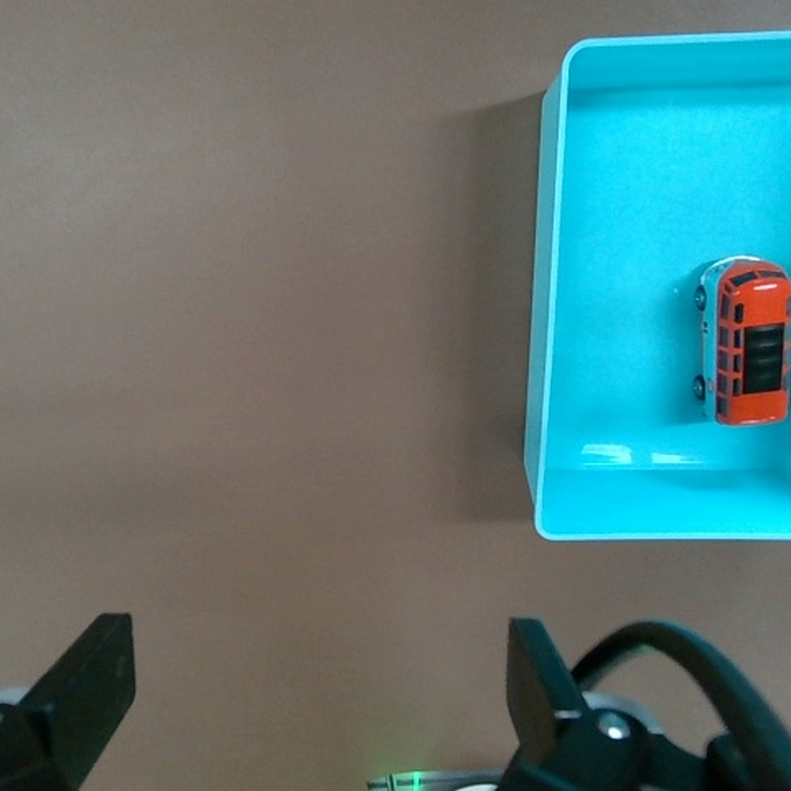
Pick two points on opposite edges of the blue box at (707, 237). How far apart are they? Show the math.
True span: about 31.5 cm
Edges: (707, 35), (707, 539)
Span in pixels = 539 - 35 = 504 px
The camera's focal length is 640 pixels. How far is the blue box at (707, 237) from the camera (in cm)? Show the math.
Distance = focal length * true span / span in pixels = 640 * 31.5 / 504 = 40.0 cm
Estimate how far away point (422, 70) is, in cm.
45.6
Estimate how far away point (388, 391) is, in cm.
53.0
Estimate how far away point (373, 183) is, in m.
0.481
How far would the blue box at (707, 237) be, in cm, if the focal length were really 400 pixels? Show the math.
Distance = focal length * true span / span in pixels = 400 * 31.5 / 504 = 25.0 cm
